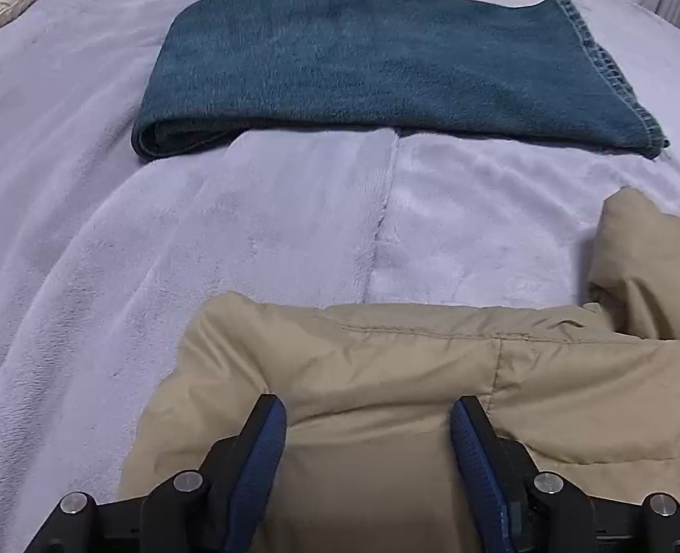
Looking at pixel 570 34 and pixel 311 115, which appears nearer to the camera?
pixel 311 115

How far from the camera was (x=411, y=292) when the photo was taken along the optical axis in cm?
18.3

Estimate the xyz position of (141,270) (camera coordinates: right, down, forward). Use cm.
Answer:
(-9.5, -0.4, 17.7)

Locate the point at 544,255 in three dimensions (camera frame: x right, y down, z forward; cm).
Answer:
(10.9, -1.3, 19.6)

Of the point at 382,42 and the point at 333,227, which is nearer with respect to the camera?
the point at 333,227

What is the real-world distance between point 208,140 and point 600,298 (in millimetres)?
249

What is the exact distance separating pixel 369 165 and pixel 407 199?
32 mm

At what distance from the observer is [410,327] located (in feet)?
0.415

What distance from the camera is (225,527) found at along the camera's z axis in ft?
0.205

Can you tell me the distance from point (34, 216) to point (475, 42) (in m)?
0.361

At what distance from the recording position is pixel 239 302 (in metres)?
0.130

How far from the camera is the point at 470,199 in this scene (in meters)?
0.216

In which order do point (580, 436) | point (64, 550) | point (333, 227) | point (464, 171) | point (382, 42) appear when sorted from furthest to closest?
point (382, 42) → point (464, 171) → point (333, 227) → point (580, 436) → point (64, 550)

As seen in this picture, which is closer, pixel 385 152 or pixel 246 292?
pixel 246 292

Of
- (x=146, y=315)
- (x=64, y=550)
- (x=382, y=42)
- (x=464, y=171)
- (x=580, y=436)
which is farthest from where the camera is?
(x=382, y=42)

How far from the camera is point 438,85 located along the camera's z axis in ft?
0.845

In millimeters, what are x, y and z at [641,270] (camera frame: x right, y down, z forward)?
(131, -5, 140)

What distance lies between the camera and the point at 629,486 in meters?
0.092

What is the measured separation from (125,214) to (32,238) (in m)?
0.065

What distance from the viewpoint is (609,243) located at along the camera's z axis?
0.523 feet

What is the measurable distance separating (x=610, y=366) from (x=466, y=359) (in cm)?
5.5

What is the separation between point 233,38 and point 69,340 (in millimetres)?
262

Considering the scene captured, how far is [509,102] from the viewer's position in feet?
0.831
